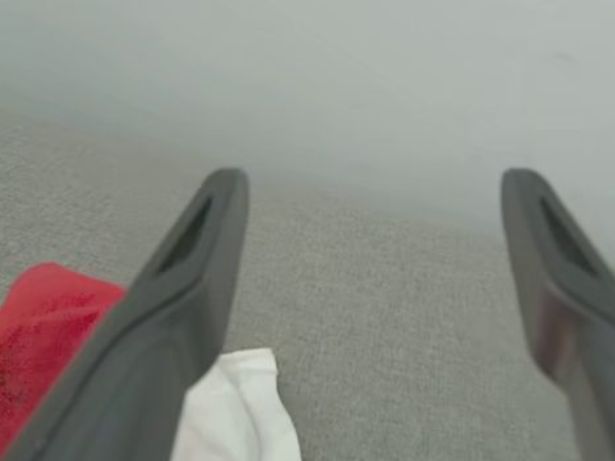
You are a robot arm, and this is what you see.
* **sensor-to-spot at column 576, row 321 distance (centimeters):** 8
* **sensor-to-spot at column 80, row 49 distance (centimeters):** 63
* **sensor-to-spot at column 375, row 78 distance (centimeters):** 56
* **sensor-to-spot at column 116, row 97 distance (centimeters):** 65
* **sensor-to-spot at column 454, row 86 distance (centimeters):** 54
